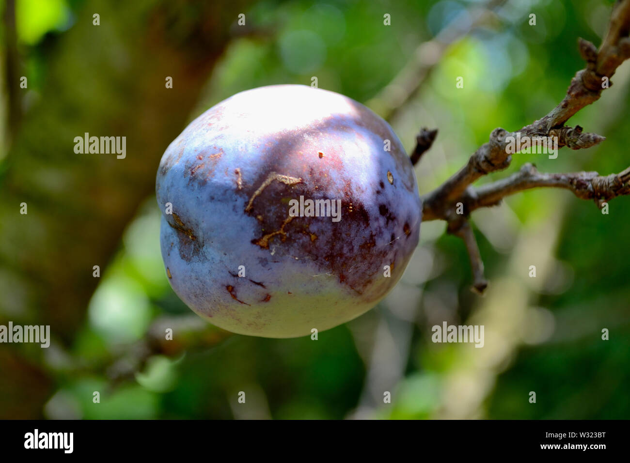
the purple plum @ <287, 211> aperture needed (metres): 0.048
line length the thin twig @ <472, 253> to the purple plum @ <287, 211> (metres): 0.048
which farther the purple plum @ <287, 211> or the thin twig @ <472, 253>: thin twig
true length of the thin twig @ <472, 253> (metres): 0.016
